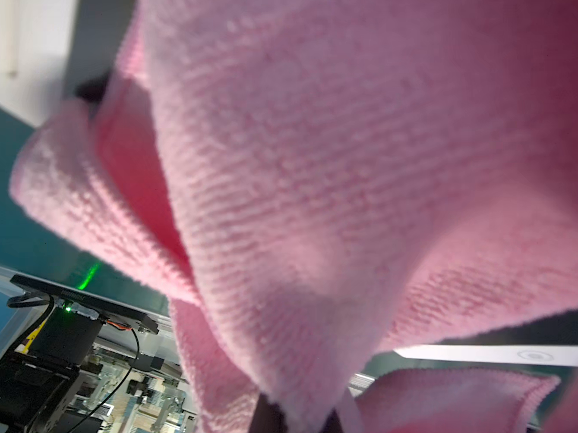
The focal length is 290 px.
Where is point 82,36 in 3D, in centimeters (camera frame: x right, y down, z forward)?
(-4.8, -3.9, 6.5)

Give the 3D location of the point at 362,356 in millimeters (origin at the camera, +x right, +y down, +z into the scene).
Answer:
(19, 33, 75)

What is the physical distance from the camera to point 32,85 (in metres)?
0.080

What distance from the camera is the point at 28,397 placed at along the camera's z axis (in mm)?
305

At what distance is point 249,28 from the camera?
0.166 ft

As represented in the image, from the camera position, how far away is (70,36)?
66 mm

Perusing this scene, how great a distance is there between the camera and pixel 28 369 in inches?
12.65

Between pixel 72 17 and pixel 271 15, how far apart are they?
0.048 metres

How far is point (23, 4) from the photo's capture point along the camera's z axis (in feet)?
0.206

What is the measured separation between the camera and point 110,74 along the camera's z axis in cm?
7.1

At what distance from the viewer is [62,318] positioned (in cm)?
36.7

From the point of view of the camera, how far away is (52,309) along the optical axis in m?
0.372

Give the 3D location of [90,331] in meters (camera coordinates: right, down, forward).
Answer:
(-0.267, 0.143, 0.379)
